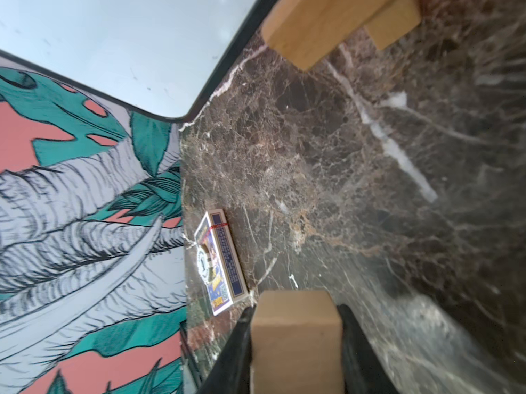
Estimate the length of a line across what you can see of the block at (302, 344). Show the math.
True size: about 2.8 cm
Opposite edges: (251, 344), (341, 344)
Size in pixels = 341 - 251 = 90 px
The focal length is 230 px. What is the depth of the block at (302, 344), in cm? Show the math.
Distance from the camera = focal length * true size / size in pixels = 230 * 2.8 / 90 = 7.2 cm
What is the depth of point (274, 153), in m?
0.173
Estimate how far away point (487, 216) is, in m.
0.080
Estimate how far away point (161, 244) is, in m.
0.416
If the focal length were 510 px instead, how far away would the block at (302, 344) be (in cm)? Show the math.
Distance from the camera = focal length * true size / size in pixels = 510 * 2.8 / 90 = 15.9 cm
